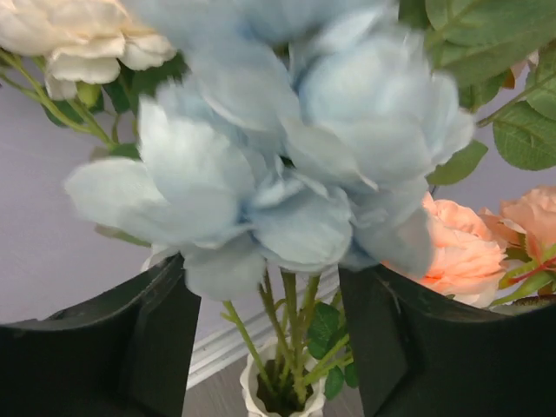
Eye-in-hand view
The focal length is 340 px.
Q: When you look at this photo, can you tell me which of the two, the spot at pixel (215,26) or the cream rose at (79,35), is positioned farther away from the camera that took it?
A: The cream rose at (79,35).
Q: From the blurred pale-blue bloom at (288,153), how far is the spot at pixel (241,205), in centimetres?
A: 1.9 centimetres.
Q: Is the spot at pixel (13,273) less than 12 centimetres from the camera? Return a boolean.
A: False
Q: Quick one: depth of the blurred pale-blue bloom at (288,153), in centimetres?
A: 9.0 centimetres.
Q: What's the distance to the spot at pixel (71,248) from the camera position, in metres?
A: 0.304 metres.
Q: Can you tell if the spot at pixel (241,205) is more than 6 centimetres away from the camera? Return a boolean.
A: True
